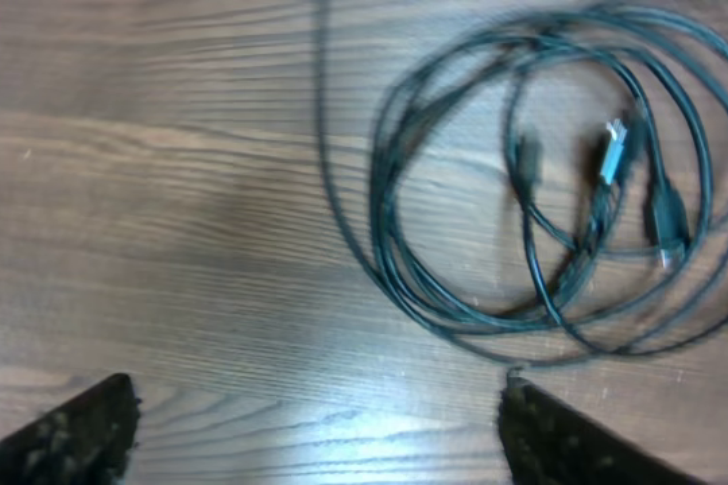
1. Is the small plug at (665, 210) to the gripper's left or to its right?
right
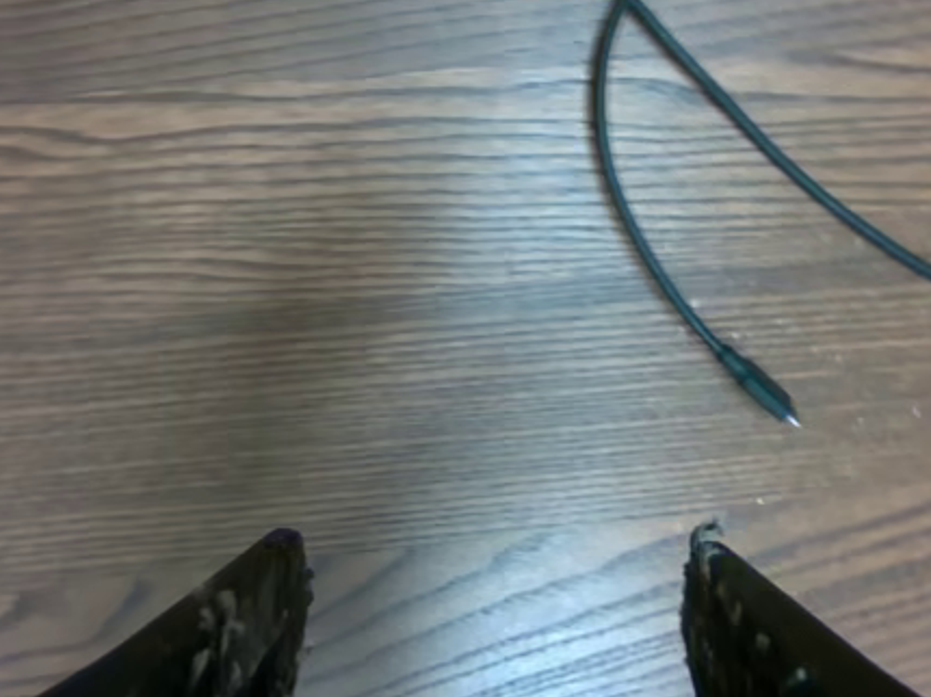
2. Is the small plug to the gripper's left or to its right?
right
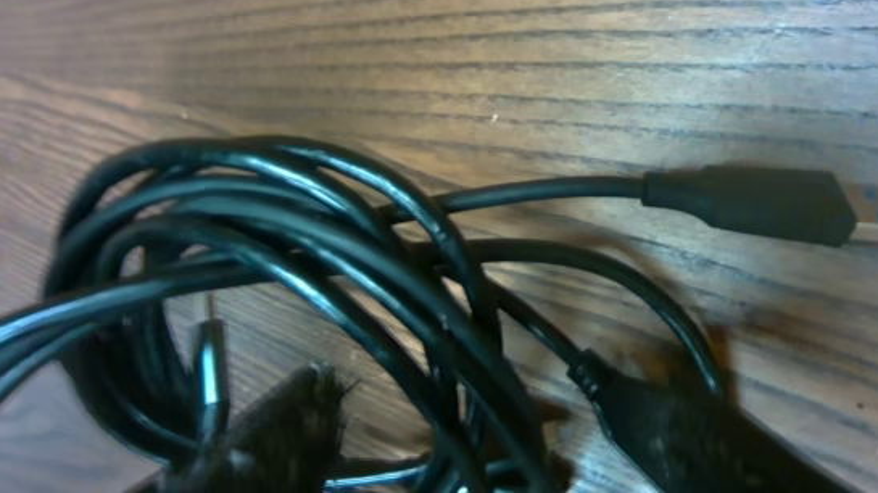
3. Is the connector at (783, 203) to the gripper's left or to its right?
right
